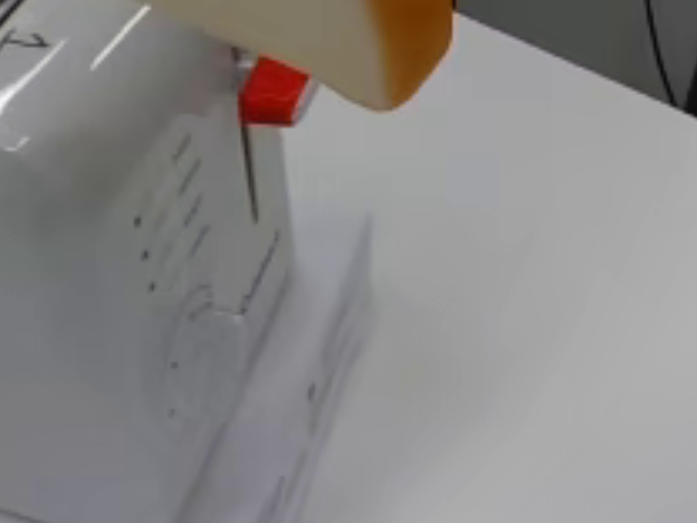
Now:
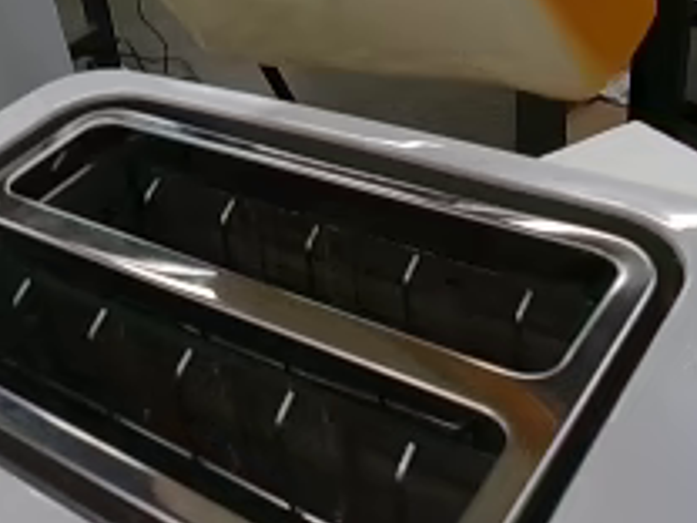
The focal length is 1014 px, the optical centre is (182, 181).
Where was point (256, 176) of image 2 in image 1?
out of view
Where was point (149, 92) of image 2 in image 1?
out of view
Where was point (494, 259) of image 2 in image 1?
out of view
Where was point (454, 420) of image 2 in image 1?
out of view
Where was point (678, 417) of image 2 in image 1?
out of view
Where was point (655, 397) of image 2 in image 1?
out of view
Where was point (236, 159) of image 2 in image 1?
out of view
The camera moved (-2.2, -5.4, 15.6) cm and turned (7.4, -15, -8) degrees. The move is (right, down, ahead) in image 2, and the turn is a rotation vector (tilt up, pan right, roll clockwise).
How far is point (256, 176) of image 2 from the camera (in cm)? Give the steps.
In image 1: out of view, so can't triangulate
Depth ≈ 24.1 cm
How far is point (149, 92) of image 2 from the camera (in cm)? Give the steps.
In image 1: out of view, so can't triangulate
Depth ≈ 26.9 cm
